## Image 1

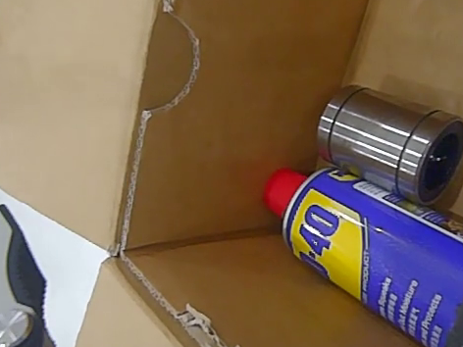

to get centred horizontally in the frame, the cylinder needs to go left.
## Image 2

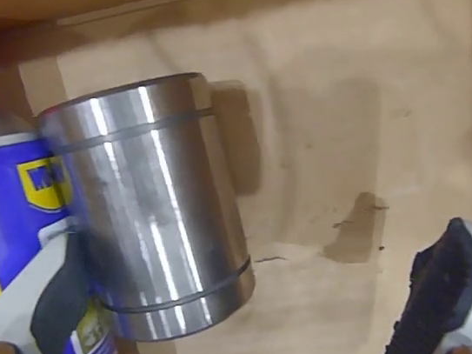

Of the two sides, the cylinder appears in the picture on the left.
